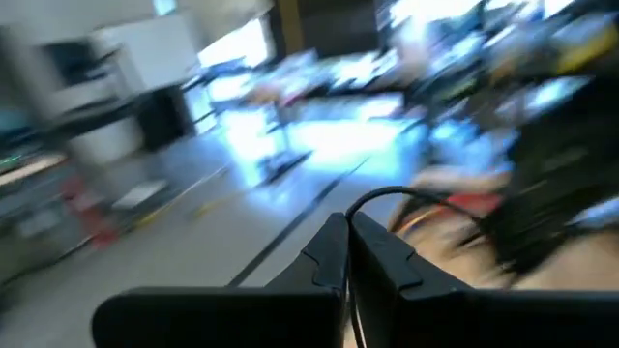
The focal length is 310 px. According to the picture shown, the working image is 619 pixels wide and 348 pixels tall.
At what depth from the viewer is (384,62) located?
211.8 centimetres

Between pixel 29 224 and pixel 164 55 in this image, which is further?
pixel 164 55

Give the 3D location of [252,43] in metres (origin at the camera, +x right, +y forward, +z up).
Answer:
(-0.615, 3.228, 1.389)

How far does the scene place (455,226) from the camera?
21.74 inches

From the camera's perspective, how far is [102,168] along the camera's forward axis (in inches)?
118.06

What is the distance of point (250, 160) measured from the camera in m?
3.54

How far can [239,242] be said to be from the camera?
7.138 feet

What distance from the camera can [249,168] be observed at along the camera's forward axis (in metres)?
3.37

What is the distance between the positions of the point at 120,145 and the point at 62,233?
95.9 centimetres

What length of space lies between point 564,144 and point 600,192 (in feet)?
0.13

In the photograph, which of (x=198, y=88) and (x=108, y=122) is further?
(x=198, y=88)

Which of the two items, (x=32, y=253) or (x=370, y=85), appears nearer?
(x=370, y=85)

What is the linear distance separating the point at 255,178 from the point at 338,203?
1050mm

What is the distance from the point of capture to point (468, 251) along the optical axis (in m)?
0.55

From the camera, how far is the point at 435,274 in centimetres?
6.3

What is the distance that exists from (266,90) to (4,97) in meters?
1.99

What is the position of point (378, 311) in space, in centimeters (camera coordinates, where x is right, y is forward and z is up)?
(1.5, 6.9, -3.0)
